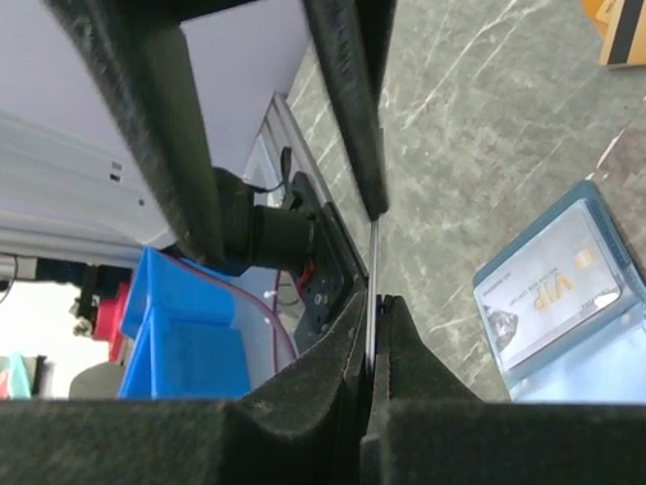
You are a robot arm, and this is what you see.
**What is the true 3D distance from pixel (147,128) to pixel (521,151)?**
11.3 inches

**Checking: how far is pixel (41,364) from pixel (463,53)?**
121.7 inches

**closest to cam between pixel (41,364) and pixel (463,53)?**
pixel (463,53)

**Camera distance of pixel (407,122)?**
18.5 inches

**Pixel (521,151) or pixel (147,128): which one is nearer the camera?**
pixel (147,128)

